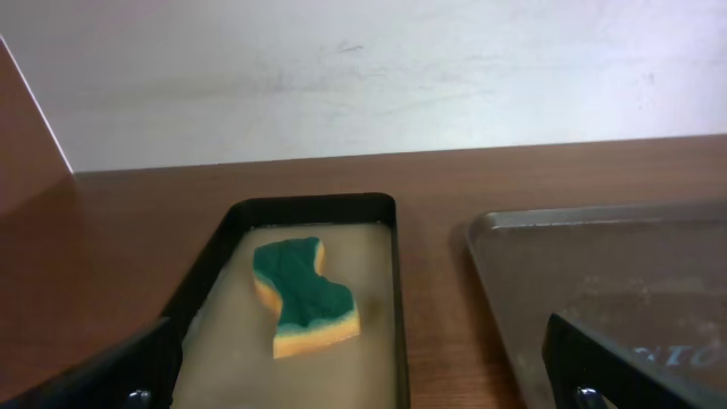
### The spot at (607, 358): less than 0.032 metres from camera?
nope

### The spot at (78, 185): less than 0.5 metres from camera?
nope

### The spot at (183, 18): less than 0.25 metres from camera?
nope

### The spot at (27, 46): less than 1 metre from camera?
yep

